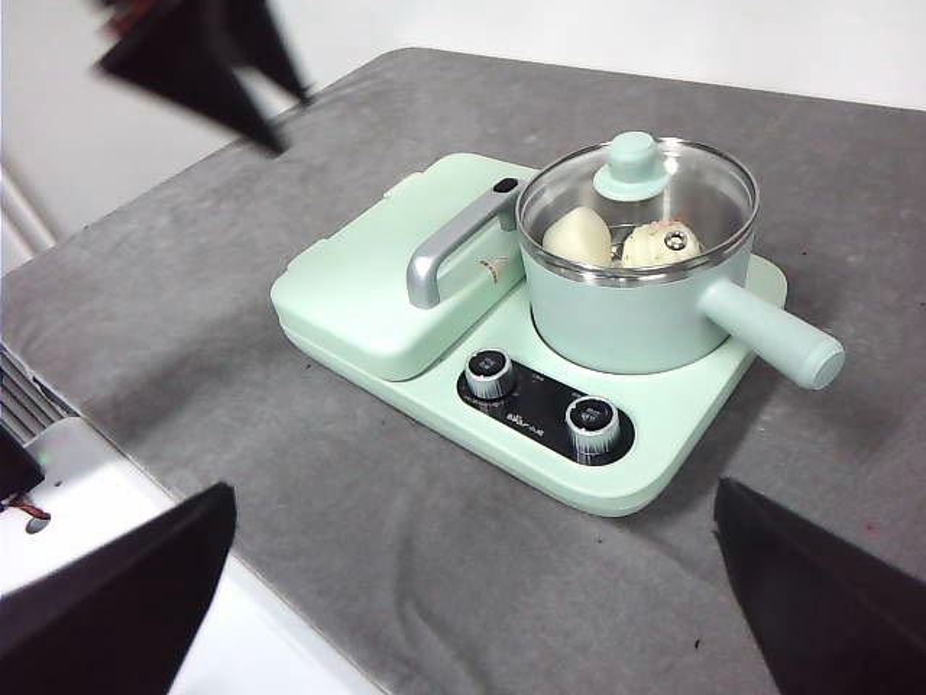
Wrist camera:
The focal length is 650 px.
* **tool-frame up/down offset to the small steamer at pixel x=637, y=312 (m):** down 0.056
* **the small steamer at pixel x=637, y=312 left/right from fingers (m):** right 0.101
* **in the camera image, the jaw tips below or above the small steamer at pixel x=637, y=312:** below
